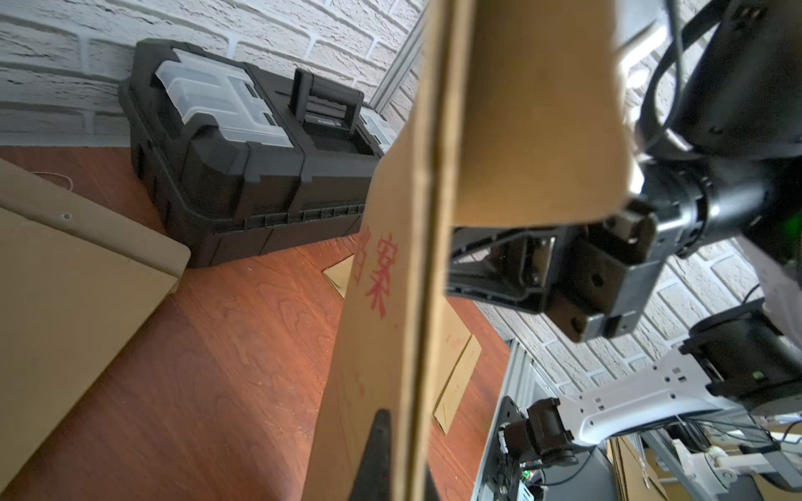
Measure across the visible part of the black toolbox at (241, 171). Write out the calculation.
Actual span: about 24.9 cm
Edge pixels: (220, 263), (264, 71)
Span in pixels = sqrt((264 - 220)^2 + (263 - 71)^2) = 197 px
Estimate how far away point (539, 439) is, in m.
0.480
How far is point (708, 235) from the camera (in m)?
0.159
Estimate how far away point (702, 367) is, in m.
0.338
